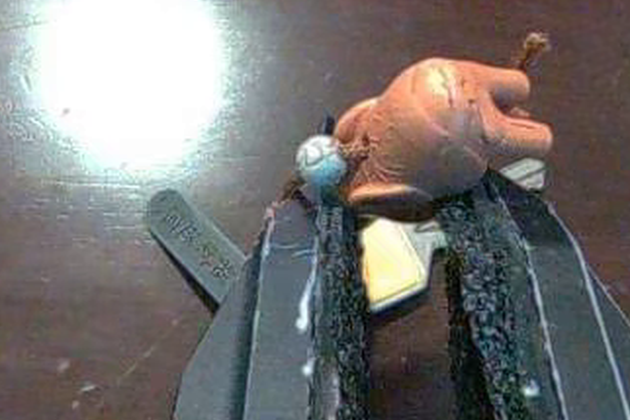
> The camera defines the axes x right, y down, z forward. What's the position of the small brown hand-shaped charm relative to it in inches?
(0.6, 0.1, 3.3)
